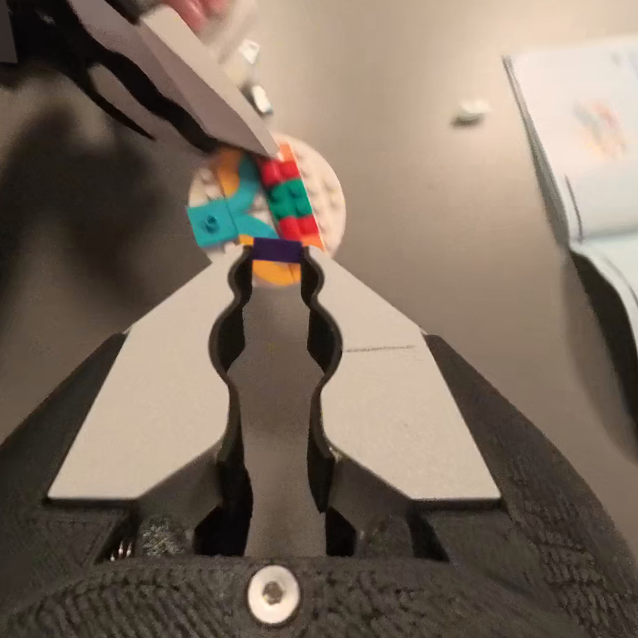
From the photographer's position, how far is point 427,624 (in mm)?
51

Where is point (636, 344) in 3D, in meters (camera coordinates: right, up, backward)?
(0.163, -0.011, -0.247)

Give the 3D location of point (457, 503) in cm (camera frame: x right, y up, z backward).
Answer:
(1.9, -2.6, -6.8)

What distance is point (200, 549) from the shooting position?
0.690ft

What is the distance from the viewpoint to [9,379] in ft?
0.71

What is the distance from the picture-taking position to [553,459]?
0.247 ft

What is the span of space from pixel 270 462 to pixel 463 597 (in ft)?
0.58

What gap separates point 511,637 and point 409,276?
0.668 ft

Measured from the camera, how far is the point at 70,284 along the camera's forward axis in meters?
0.23

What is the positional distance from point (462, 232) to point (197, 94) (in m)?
0.16

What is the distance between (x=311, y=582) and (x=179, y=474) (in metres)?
0.03

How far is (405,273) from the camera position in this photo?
9.64 inches

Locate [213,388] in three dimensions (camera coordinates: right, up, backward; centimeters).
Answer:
(-2.0, -1.3, -8.2)

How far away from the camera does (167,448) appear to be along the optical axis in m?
0.07

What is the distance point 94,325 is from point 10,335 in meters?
0.04

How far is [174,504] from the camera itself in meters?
0.07

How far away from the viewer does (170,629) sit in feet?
0.16
